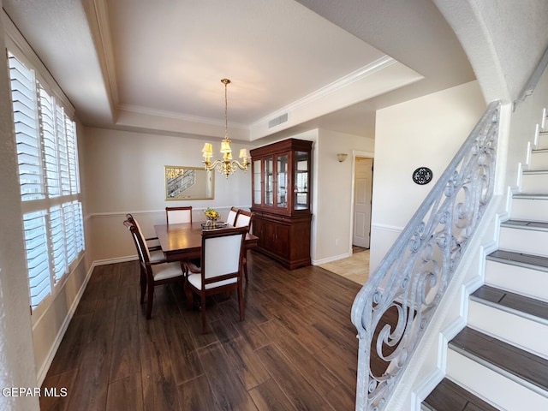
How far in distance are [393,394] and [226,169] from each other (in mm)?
2873

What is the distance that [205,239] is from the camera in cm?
211

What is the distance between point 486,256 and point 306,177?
285cm

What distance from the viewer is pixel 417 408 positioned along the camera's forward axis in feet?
3.51

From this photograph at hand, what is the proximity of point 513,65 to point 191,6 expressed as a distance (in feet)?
7.24

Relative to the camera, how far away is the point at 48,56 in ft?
5.81

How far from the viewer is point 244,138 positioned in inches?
195

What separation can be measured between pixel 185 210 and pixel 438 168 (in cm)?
385

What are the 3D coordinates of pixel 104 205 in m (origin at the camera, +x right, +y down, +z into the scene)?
(-3.04, 0.01, 4.05)

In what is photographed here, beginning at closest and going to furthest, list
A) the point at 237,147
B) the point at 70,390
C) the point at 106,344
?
1. the point at 70,390
2. the point at 106,344
3. the point at 237,147

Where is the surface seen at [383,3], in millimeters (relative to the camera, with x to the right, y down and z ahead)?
(637, -1177, 1314)

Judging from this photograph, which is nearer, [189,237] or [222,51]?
[222,51]

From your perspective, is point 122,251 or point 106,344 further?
point 122,251

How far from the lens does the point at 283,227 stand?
4.04 metres

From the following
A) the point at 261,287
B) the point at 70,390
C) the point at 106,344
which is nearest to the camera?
the point at 70,390

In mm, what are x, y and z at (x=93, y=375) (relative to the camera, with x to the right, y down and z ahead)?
(-1373, 1295, 1716)

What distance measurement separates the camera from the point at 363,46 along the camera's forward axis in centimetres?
211

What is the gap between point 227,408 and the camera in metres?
1.47

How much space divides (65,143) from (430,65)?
3.77 m

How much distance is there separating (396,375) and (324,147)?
3432 millimetres

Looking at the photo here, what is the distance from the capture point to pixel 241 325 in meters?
2.33

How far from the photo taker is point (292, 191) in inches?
153

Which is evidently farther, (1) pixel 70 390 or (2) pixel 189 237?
(2) pixel 189 237
